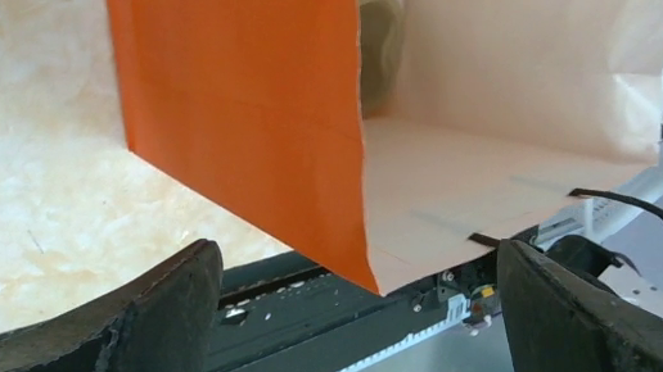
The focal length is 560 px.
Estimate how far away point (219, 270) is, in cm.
14.4
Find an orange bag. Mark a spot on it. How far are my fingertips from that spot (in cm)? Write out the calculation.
Where the fingertips would meet: pixel (357, 246), depth: about 14.9 cm
Orange bag: pixel (519, 116), depth: about 34.8 cm
Forward = object depth - fingertip depth = 34.8 - 14.9 = 19.9 cm
Right of the fingertips: about 10.2 cm
Down from the fingertips: about -5.6 cm
Total distance = sqrt(forward^2 + right^2 + down^2) = sqrt(19.9^2 + 10.2^2 + (-5.6)^2) = 23.1 cm
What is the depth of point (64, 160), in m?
0.367
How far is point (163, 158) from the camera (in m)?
0.338
